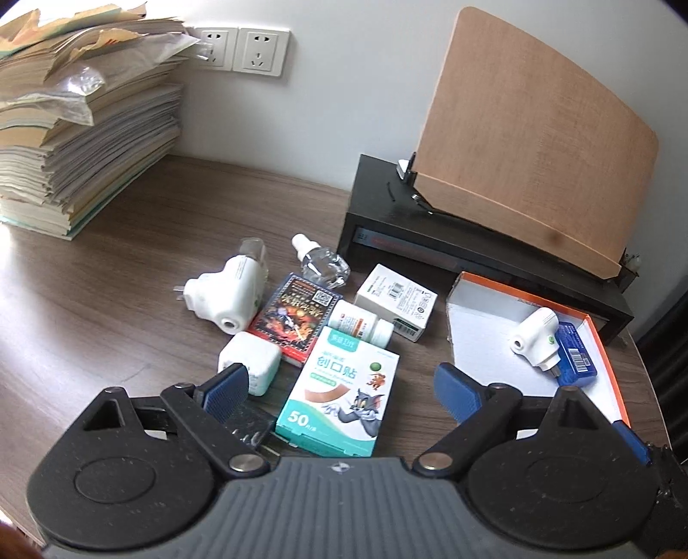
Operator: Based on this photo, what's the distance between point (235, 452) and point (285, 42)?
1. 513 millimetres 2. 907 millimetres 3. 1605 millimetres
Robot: 1
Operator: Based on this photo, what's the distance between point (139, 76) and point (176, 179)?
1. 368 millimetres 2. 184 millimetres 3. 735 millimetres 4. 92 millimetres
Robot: 2
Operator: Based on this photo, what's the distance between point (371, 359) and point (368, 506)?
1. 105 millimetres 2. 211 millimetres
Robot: 2
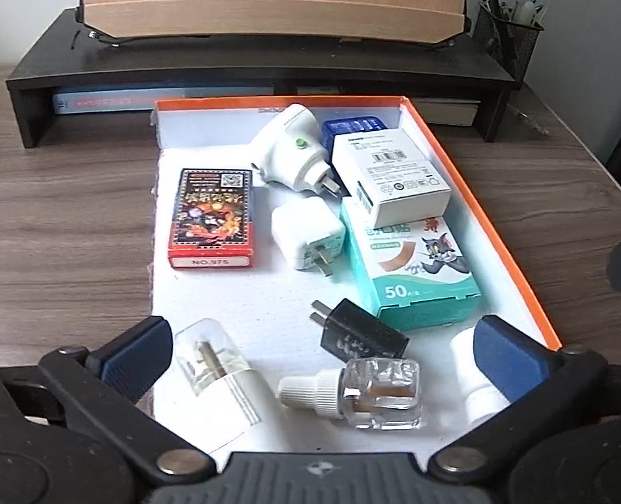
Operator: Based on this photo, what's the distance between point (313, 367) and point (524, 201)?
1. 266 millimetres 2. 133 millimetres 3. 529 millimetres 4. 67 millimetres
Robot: 1
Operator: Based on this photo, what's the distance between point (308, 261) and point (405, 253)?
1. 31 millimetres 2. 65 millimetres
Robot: 2
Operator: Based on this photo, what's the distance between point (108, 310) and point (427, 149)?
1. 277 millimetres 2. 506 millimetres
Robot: 1
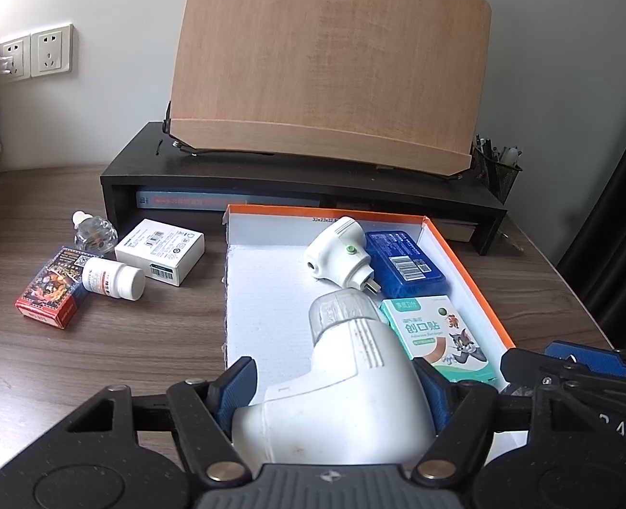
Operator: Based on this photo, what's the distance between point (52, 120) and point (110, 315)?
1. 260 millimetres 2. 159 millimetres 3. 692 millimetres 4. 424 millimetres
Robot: 4
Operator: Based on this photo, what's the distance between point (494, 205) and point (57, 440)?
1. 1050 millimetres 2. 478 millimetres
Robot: 2
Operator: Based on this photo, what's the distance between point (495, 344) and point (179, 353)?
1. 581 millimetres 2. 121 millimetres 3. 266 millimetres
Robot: 3
